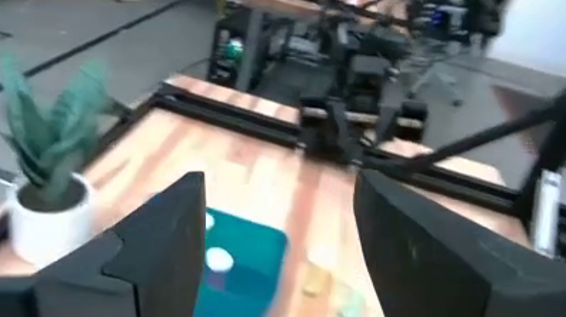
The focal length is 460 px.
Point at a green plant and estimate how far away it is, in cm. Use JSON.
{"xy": [50, 137], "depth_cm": 51.1}
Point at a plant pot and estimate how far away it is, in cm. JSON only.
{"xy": [47, 233], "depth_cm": 52.5}
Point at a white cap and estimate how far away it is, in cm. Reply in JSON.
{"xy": [219, 262], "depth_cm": 54.2}
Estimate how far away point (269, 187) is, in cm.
81.3
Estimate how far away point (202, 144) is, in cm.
89.5
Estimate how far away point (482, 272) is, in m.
0.061
